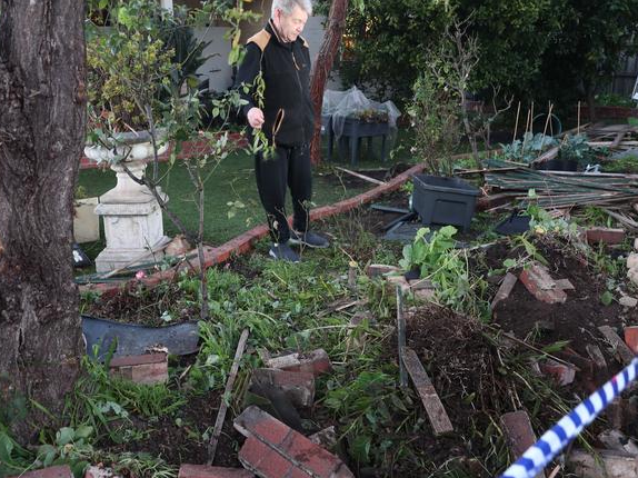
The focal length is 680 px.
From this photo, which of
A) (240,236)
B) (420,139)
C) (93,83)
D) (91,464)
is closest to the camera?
(91,464)

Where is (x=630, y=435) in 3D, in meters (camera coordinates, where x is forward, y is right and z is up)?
(2.95, 1.35, -0.85)

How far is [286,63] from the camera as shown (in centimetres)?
493

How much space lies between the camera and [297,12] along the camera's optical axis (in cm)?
470

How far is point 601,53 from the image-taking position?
11794mm

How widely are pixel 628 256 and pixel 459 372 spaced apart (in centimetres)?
260

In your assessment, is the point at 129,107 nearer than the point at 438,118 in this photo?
Yes

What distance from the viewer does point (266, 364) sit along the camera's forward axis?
3.10 meters

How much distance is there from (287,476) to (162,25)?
3.04m

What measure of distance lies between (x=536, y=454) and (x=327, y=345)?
1683 millimetres

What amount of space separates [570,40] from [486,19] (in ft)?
9.48

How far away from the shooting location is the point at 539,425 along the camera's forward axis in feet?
9.03

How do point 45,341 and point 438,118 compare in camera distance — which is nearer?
point 45,341

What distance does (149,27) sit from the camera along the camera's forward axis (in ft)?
11.4

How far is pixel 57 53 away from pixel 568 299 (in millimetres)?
2951

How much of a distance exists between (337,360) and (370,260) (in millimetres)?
1503

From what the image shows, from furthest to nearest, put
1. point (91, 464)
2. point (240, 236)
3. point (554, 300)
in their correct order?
1. point (240, 236)
2. point (554, 300)
3. point (91, 464)

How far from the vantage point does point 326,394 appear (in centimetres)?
294

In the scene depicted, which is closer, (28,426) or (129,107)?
(28,426)

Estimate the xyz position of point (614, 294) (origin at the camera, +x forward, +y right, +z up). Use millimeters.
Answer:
(4165, 1808, -337)

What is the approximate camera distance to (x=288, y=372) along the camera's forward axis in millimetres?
2888

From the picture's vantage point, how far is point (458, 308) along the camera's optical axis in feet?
11.8

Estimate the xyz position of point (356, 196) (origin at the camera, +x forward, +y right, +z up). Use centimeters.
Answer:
(729, 40, 46)
